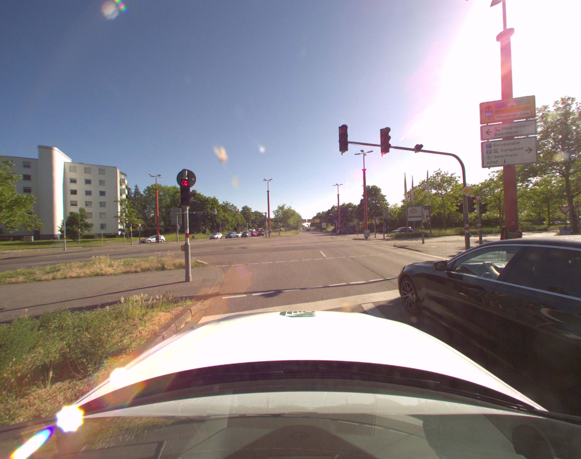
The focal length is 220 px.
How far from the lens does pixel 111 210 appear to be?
56415 millimetres

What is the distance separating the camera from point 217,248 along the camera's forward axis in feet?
64.8

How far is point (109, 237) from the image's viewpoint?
51917 millimetres

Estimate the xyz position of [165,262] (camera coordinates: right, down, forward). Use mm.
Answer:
(-5758, 1528, 9721)

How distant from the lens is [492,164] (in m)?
9.61

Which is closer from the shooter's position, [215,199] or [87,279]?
[87,279]

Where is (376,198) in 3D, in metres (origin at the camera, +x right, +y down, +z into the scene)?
(24.59, -8.68, 64.94)

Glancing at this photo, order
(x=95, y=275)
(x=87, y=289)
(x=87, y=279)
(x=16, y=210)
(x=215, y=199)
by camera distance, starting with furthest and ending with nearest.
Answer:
(x=215, y=199)
(x=16, y=210)
(x=95, y=275)
(x=87, y=279)
(x=87, y=289)

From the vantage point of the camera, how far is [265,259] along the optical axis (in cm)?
1165

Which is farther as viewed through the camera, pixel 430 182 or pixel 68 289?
pixel 430 182

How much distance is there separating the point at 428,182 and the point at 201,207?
56409 mm

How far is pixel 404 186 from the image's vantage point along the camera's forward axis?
34.7m

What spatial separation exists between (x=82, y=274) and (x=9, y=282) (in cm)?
203

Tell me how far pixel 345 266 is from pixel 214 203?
2480 inches

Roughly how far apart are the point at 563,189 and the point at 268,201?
139ft

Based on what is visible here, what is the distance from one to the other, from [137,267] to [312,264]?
7.47 metres

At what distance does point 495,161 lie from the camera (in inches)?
378

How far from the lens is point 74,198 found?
5281 centimetres

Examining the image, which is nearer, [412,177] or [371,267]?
[371,267]

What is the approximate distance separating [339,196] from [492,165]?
4559 centimetres

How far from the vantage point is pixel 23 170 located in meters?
48.7

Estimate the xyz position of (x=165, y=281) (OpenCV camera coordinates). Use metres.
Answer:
(-4.12, 1.67, 6.94)

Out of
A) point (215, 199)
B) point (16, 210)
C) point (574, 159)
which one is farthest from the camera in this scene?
point (215, 199)
